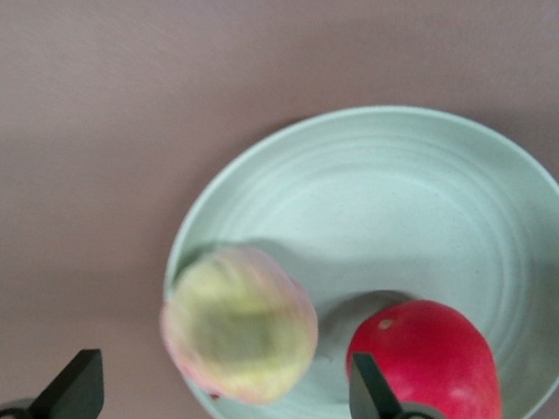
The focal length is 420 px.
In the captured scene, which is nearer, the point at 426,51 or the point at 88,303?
the point at 426,51

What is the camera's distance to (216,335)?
179mm

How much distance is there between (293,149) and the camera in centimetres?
22.3

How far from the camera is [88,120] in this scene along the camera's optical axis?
23.2cm

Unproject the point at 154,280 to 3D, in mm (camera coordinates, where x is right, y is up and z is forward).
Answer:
(-78, -44, 259)

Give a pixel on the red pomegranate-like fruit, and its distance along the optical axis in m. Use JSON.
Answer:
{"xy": [429, 365], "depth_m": 0.201}

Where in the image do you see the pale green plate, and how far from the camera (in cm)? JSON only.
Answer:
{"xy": [420, 207], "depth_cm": 24.1}

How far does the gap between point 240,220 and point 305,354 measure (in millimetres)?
84

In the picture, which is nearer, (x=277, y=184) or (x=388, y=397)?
(x=388, y=397)

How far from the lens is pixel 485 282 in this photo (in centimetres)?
25.4

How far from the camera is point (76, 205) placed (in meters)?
0.246

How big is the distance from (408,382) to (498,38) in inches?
6.99

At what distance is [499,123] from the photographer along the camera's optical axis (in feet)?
0.763

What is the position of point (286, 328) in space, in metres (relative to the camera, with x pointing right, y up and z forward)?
(0.003, -0.053, 0.187)

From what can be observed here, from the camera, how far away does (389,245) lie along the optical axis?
0.814ft

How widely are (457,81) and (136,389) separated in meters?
0.276

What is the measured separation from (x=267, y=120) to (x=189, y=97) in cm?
4.5

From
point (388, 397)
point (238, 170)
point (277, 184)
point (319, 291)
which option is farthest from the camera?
point (319, 291)

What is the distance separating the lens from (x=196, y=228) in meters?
0.231
